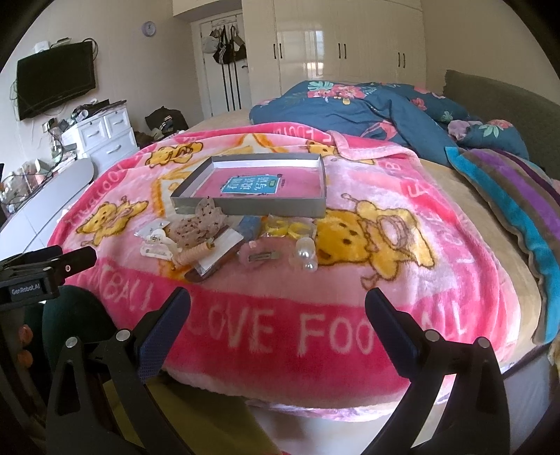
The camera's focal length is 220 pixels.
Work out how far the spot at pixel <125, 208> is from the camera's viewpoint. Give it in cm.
45.5
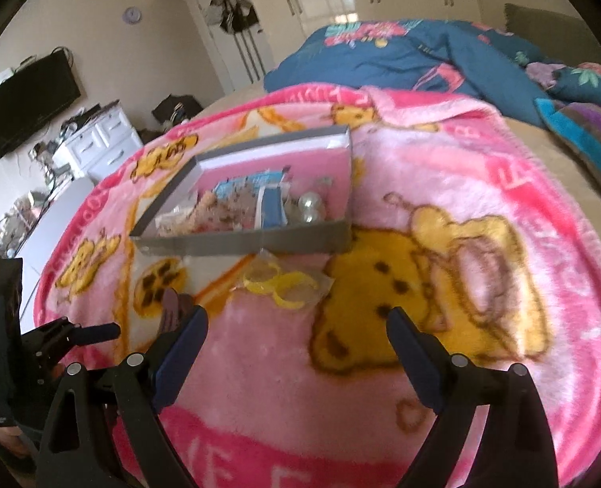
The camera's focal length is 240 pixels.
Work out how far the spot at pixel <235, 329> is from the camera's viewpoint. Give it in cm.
19.5
